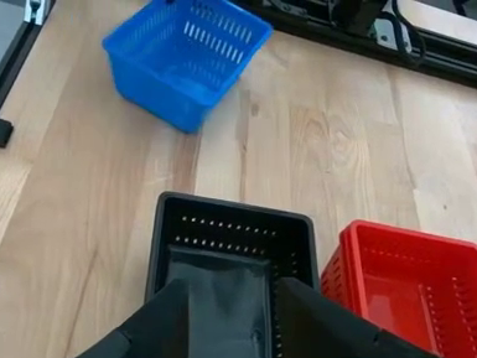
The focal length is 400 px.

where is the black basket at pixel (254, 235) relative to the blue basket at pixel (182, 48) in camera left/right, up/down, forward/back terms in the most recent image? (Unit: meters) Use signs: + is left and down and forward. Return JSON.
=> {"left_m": -0.059, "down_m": 0.204, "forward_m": -0.140}
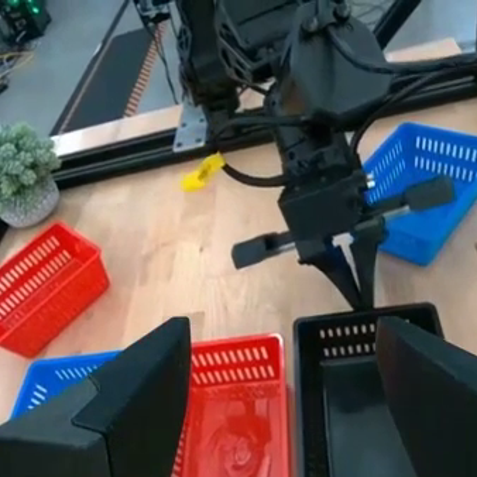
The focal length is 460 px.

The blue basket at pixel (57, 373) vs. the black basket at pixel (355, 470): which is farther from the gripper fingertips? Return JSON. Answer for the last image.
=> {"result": "blue basket"}
